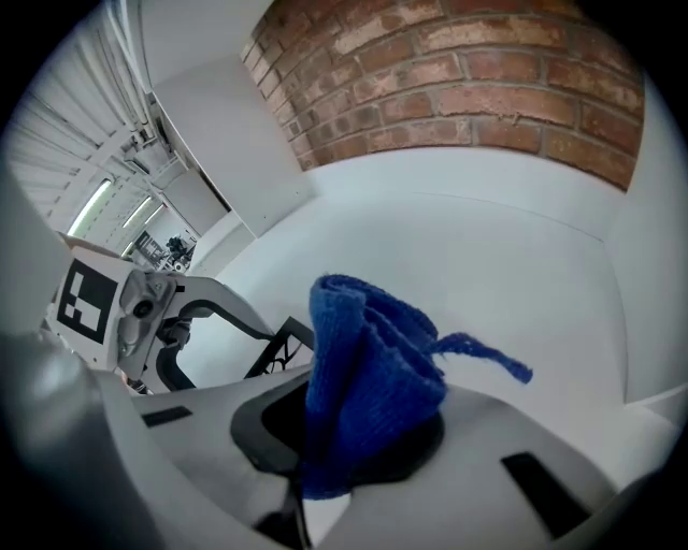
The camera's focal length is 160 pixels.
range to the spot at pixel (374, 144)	0.314 metres.
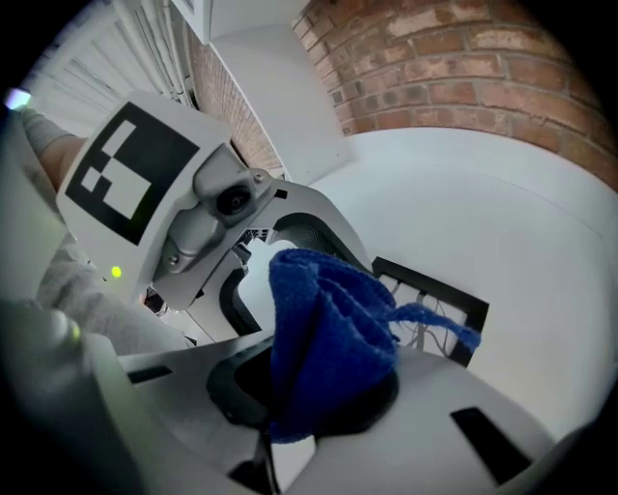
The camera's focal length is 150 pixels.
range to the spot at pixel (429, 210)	0.170 metres.
